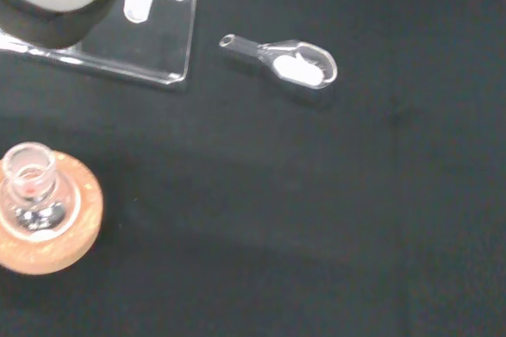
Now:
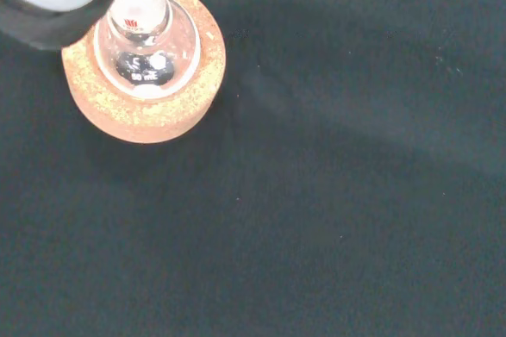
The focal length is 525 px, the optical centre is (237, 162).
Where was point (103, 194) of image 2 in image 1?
[11, 319]
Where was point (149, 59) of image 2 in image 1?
[42, 212]
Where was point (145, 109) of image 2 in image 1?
[39, 249]
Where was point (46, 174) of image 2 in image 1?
out of view
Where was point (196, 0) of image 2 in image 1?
[76, 161]
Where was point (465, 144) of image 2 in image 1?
[304, 241]
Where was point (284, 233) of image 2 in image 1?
[162, 332]
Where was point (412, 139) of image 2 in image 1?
[262, 242]
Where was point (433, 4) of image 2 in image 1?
[270, 137]
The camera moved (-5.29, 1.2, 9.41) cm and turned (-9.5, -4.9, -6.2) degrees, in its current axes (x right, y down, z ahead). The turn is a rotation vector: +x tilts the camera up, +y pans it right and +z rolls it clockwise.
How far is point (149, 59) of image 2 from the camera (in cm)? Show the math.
In image 1: (42, 212)
Lens distortion: small
With the camera's turn undone = (42, 212) rotated by (9.5, 4.9, 6.2) degrees = (92, 106)
Shift in x = 92 - 149 = -57 px
Pixels from centre = 92 - 237 = -145 px
Depth = (focal length × move right - pixels from centre × move ahead) / shift = (525 × (-5.29) - (-145) × 9.41) / (-57) = (-2777.25 - (-1364.45)) / (-57) = -1412.8 / (-57) = 24.8 cm
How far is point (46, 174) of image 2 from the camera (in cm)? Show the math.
In image 1: out of view, so can't triangulate
Estimated depth ≈ 26.3 cm
